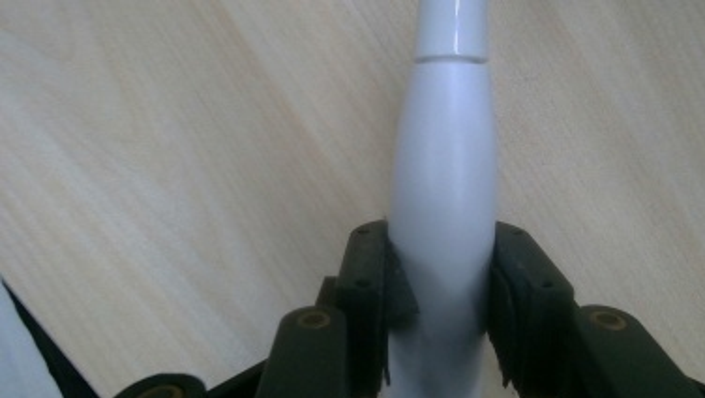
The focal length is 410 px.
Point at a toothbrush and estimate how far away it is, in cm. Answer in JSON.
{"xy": [443, 214], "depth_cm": 8.1}
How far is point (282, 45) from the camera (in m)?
0.122
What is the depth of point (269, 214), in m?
0.130
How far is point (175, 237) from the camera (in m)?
0.130
